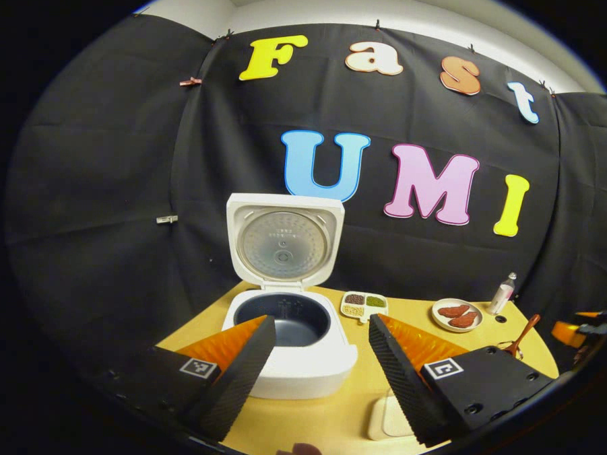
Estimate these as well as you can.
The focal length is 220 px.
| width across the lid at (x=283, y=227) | 231mm |
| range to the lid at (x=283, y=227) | 425mm |
